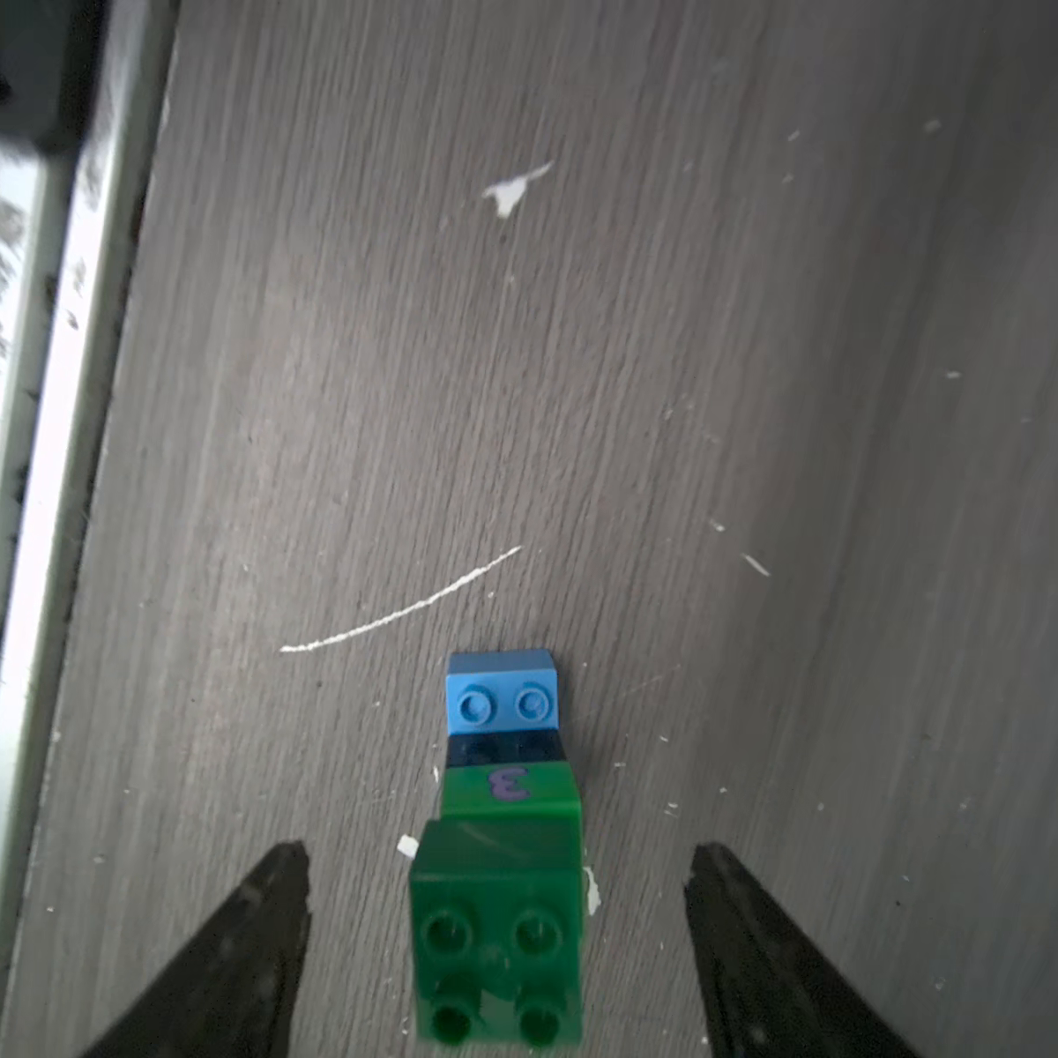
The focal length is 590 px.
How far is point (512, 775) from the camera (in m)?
0.143
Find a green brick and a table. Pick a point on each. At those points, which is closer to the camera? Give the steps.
Green brick: at (502, 934), depth ≈ 11.0 cm
Table: at (793, 368), depth ≈ 18.0 cm
Comparison: 11.0 < 18.0
Closer: green brick
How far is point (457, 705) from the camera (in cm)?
16.4
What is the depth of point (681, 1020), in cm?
20.0
